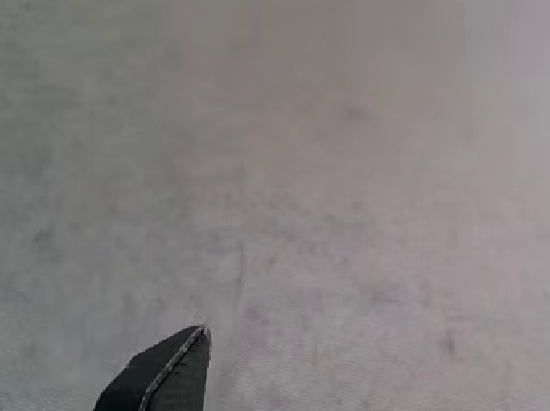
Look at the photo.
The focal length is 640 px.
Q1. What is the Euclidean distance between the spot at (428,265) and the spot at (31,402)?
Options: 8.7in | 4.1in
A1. 4.1in

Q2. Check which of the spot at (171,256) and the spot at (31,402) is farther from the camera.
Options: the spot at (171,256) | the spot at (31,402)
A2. the spot at (171,256)

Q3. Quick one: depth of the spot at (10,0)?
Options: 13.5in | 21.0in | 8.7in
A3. 8.7in

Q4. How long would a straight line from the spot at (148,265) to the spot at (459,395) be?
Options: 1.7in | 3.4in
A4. 3.4in

